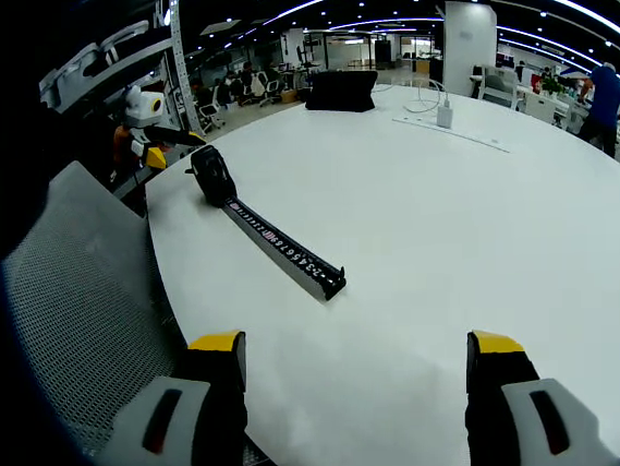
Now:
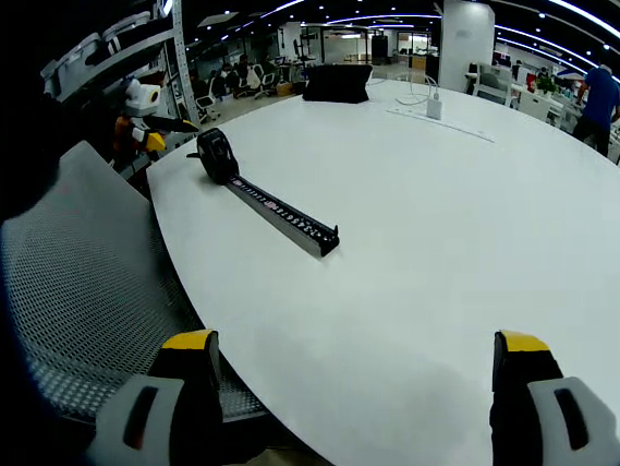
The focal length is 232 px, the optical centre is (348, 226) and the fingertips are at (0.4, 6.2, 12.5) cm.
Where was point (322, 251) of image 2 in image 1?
[327, 295]
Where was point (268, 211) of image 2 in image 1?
[266, 242]
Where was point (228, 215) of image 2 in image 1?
[224, 242]
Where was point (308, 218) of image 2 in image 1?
[311, 255]
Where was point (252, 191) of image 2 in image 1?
[249, 217]
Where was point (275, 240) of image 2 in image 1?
[274, 275]
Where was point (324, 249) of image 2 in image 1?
[329, 293]
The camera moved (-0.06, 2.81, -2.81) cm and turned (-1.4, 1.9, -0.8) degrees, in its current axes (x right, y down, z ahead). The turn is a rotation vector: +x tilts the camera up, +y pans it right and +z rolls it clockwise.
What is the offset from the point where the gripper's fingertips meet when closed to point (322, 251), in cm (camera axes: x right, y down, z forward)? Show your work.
Same point in image 1: (327, 295)
Lens distortion: small
With the camera's turn undone = (327, 295) rotated by (1.4, -1.9, 0.8) degrees = (318, 289)
Parallax in y = 289 - 251 = 38 px
Pixels from centre = 289 - 226 = 63 px
Depth = (focal length × move down - pixels from centre × move ahead) / parallax = (232 × 2.81 - 63 × (-2.81)) / 38 = (651.92 - (-177.03)) / 38 = 828.95 / 38 = 21.8 cm
Right of the camera = (x - centre x) × depth / focal length = (322 - 348) × 21.8 / 232 = -2.4 cm
Down from the camera = (y - centre y) × depth / focal length = (251 - 226) × 21.8 / 232 = 2.3 cm
From the fingertips = (right, down, depth) - fingertips = (-2.4, 2.3, 21.8) - (0.4, 6.2, 12.5) = (-2.8, -3.9, 9.3) cm
If I closed now, would that point be between the fingertips? no
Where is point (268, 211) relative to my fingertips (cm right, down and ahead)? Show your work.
Same point in image 1: (266, 242)
Lens distortion: too large to triangulate
Estimated depth ≈ 25.8 cm
Right of the camera ≈ -9.3 cm
Down from the camera ≈ -1.8 cm
From the fingertips = (right, down, depth) - fingertips = (-9.3, -1.8, 25.8) - (0.4, 6.2, 12.5) = (-9.7, -8.0, 13.3) cm
If I closed now, would that point be between the fingertips? no
